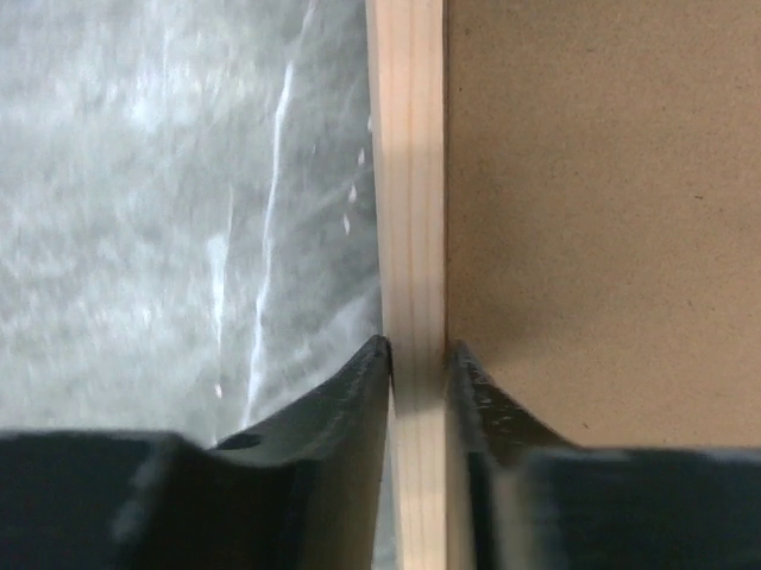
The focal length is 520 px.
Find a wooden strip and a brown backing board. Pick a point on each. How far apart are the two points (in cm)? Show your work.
Wooden strip: at (402, 64), depth ≈ 10.9 cm
Brown backing board: at (696, 172), depth ≈ 15.1 cm
Gap in the image plane ≈ 8.5 cm
Depth gap = 15.1 − 10.9 = 4.2 cm
Distance = √(gap in the image plane² + depth gap²) = √(8.5² + 4.2²) = 9.5 cm
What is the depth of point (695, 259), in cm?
16.3
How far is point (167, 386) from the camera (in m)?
0.156
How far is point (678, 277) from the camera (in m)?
0.164
